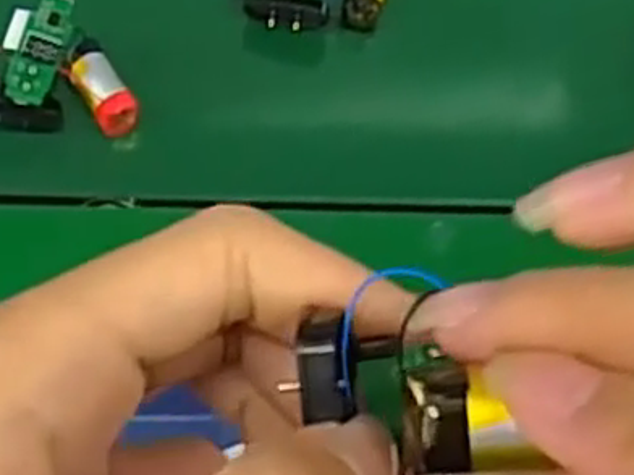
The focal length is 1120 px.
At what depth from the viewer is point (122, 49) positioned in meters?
0.45

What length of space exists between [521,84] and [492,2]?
3.8 centimetres

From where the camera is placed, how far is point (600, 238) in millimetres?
158

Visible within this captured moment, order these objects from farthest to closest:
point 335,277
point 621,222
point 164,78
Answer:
point 164,78
point 335,277
point 621,222

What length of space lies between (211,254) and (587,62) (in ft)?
1.03

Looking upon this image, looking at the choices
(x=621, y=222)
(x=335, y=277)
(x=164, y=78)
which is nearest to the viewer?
(x=621, y=222)

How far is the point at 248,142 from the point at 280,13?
5.2cm

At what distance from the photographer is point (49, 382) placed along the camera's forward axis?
152mm

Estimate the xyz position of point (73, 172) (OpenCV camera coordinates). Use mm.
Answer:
(-93, -25, 422)

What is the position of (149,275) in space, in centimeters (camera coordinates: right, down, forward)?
(-2.5, 0.6, 16.5)

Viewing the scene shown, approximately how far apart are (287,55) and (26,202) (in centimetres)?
12.2

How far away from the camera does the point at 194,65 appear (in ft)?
1.47

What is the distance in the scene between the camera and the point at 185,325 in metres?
0.17

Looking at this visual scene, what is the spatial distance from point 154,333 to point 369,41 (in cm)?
31.2

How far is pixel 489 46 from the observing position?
1.495ft

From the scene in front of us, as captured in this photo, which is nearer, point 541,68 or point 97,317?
point 97,317

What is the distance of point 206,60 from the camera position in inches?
17.70

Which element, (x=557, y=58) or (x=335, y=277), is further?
(x=557, y=58)

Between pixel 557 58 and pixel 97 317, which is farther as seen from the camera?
pixel 557 58

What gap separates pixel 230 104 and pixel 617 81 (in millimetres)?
153

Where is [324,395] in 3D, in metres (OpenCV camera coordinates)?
(0.001, 0.023, 0.162)

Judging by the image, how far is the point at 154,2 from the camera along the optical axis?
0.46 meters

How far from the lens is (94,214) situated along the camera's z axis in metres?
0.41
